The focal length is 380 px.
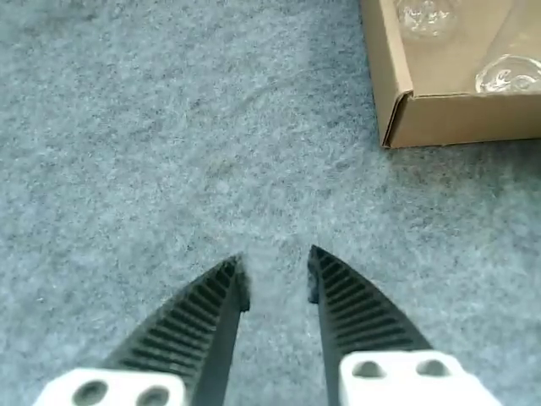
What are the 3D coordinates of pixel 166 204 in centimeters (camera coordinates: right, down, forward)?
(-4.8, 0.2, 17.9)

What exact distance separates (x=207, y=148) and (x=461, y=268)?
12.5 cm

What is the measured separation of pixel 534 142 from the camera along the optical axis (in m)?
0.172

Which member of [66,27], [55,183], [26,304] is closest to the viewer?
[26,304]

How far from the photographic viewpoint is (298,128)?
0.613ft

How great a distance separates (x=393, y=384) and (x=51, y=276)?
0.516 ft

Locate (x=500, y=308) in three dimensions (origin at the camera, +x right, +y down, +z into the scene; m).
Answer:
(0.090, 0.042, 0.148)

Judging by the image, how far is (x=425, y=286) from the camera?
0.154 meters

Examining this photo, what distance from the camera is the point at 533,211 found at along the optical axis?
0.160 metres

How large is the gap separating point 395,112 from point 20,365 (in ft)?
0.606

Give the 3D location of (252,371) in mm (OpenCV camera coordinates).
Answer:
(-7, 66, 149)

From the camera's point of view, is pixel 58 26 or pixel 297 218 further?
pixel 58 26

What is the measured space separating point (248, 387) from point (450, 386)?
9.4cm

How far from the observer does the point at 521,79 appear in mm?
184

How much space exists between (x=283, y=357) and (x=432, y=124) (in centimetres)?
11.1

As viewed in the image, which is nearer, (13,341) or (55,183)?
(13,341)

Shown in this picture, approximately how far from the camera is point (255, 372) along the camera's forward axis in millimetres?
148

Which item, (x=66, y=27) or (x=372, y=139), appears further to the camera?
(x=66, y=27)

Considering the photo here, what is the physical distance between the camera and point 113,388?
7.3 centimetres

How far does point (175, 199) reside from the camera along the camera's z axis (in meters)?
0.179

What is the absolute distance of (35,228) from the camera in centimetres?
18.1

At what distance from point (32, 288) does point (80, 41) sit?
143 mm

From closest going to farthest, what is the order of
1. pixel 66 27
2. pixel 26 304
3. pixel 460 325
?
pixel 460 325 < pixel 26 304 < pixel 66 27
